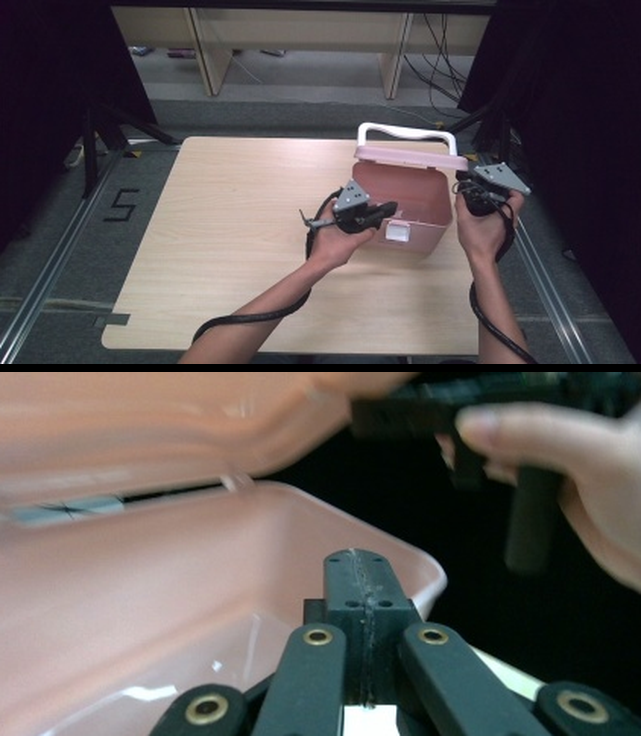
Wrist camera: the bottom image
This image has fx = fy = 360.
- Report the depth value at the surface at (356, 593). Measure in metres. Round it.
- 0.09m.
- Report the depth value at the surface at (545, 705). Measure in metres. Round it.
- 0.05m.
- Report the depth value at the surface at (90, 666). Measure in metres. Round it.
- 0.24m.
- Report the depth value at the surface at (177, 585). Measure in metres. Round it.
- 0.27m.
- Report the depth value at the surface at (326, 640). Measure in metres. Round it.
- 0.07m.
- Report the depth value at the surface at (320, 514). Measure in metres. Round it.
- 0.28m.
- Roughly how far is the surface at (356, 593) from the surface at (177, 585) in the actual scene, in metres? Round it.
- 0.22m.
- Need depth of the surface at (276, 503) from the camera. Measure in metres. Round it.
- 0.30m.
